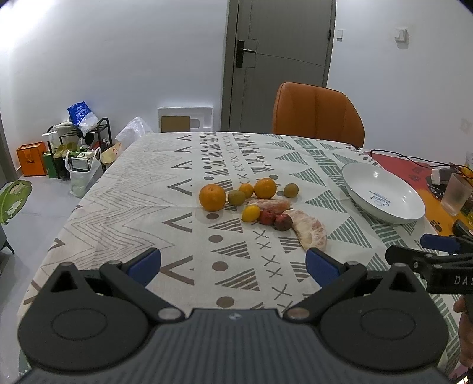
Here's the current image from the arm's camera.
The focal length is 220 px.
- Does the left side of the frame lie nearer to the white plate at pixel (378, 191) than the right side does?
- No.
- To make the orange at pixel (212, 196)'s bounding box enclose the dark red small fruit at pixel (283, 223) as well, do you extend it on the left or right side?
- Right.
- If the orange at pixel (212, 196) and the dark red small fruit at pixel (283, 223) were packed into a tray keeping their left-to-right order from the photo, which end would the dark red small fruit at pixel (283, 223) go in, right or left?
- Right.
